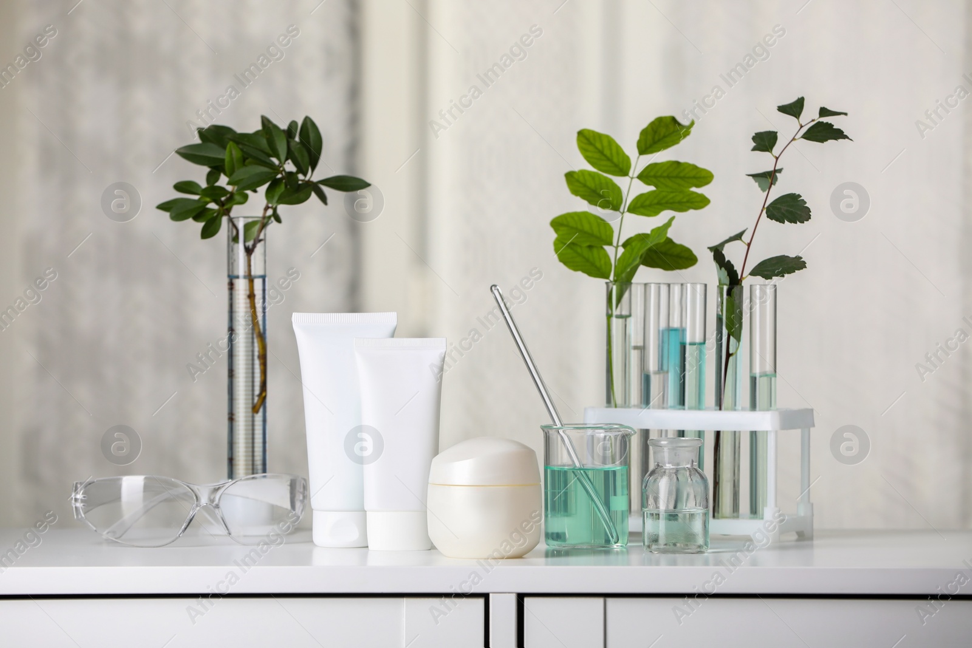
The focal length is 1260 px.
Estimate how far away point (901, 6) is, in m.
0.997
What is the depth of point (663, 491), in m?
0.808
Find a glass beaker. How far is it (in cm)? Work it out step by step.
Position in the image: (586, 486)
Opposite edges: (585, 547), (587, 424)
Size in the image = sqrt((587 - 585)^2 + (547 - 424)^2) = 123 px
Actual size ≈ 7.9 cm
Distance from the camera = focal length * actual size / size in the image = 1260 * 7.9 / 123 = 80.9 cm
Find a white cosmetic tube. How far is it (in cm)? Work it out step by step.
Position in the image: (336, 419)
Opposite edges: (335, 313), (336, 546)
Size in the image = sqrt((336 - 335)^2 + (546 - 313)^2) = 233 px
Actual size ≈ 15.4 cm
Distance from the camera = focal length * actual size / size in the image = 1260 * 15.4 / 233 = 83.3 cm
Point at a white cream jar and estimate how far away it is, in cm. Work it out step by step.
Position in the image: (485, 500)
Opposite edges: (474, 558), (497, 437)
Size in the image = sqrt((497 - 474)^2 + (558 - 437)^2) = 123 px
Actual size ≈ 7.6 cm
Distance from the camera = focal length * actual size / size in the image = 1260 * 7.6 / 123 = 77.9 cm
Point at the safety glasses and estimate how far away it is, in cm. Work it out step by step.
Position in the image: (182, 504)
Opposite edges: (73, 508), (306, 500)
Size in the image = sqrt((306 - 73)^2 + (508 - 500)^2) = 233 px
Actual size ≈ 15.5 cm
Distance from the camera = focal length * actual size / size in the image = 1260 * 15.5 / 233 = 83.8 cm
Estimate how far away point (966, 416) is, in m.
0.988
